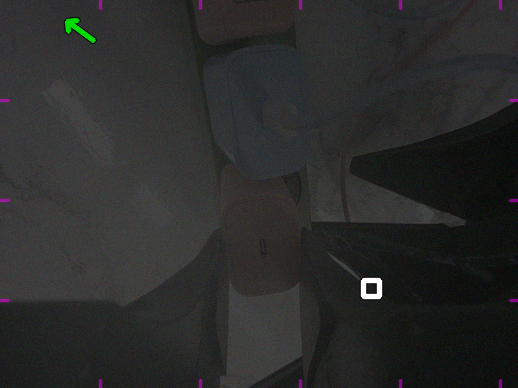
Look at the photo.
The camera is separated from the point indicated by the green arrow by 6.5 inches.
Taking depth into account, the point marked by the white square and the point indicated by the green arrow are 6.9 inches apart.
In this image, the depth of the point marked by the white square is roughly 3.2 inches.
